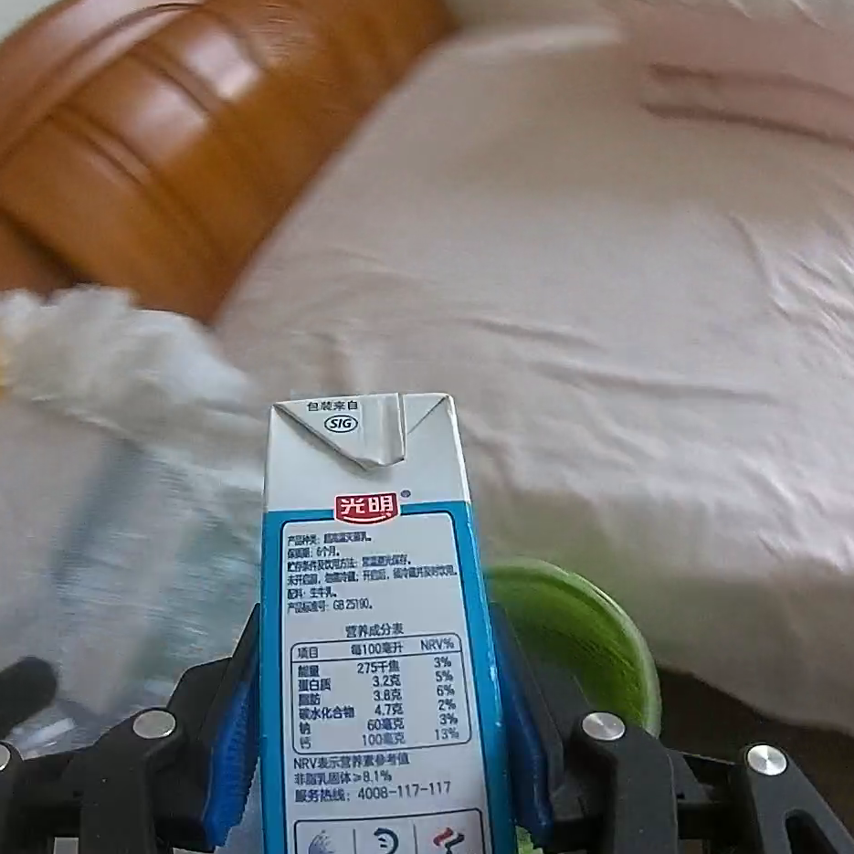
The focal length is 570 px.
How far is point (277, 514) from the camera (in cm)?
10.9
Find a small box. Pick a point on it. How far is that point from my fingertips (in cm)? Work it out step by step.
Where the fingertips would meet: at (382, 634), depth ≈ 12.9 cm
Small box: at (385, 786), depth ≈ 8.2 cm
Forward = object depth − fingertip depth = 8.2 − 12.9 = -4.7 cm
Right of the fingertips ≈ 0.0 cm
Down from the fingertips ≈ 1.4 cm
Straight-line distance = √(forward² + right² + down²) = √((-4.7)² + 0.0² + 1.4²) = 4.9 cm
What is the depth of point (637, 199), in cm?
68.1
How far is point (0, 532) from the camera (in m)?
0.312
